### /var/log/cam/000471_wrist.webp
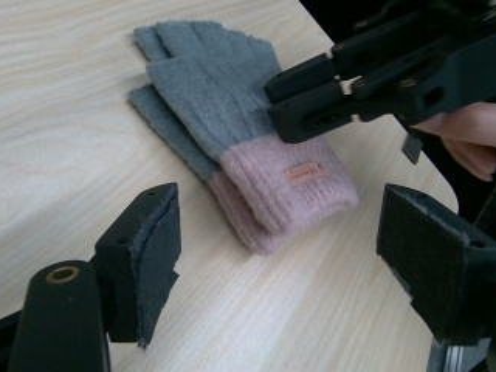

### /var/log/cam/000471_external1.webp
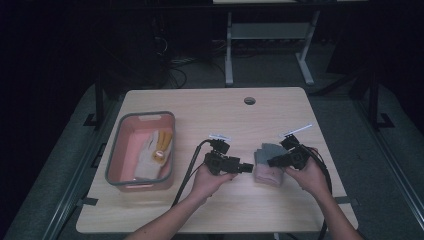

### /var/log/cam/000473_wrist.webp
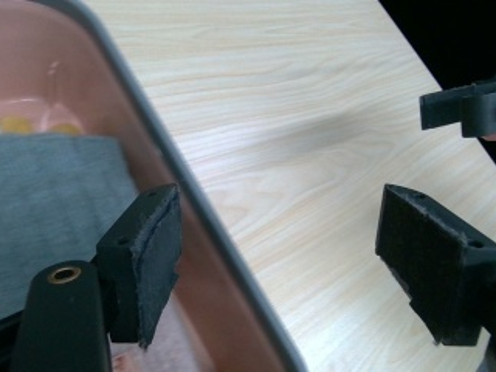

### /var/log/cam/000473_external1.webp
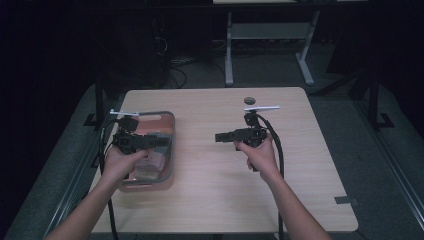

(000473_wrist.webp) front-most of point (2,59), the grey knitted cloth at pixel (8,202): the grey knitted cloth at pixel (8,202)
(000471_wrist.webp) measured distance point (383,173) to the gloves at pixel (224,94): 17.5cm
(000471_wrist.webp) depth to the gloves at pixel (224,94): 20.4cm
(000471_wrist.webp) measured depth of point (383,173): 30.3cm
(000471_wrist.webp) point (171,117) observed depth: 18.9cm
